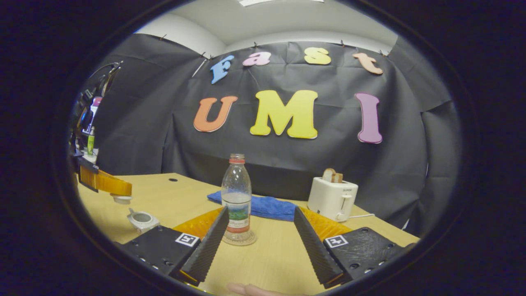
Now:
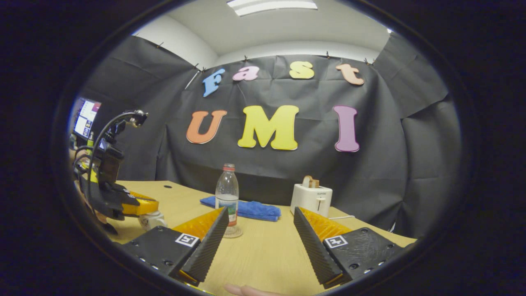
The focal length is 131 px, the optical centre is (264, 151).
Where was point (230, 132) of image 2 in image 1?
[241, 119]
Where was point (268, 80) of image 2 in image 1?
[282, 65]
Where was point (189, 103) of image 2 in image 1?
[196, 91]
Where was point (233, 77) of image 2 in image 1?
[243, 63]
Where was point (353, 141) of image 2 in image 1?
[376, 131]
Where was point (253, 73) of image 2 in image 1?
[265, 58]
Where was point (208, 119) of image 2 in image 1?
[217, 106]
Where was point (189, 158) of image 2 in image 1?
[197, 147]
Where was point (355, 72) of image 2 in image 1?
[372, 61]
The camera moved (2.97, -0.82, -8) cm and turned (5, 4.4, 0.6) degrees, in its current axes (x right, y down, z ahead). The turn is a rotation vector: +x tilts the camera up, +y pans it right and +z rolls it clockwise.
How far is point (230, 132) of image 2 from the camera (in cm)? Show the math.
In image 1: (241, 119)
Lens distortion: too large to triangulate
Depth ≈ 86.4 cm
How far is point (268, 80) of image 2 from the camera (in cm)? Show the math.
In image 1: (282, 65)
Lens distortion: too large to triangulate
Depth ≈ 92.6 cm
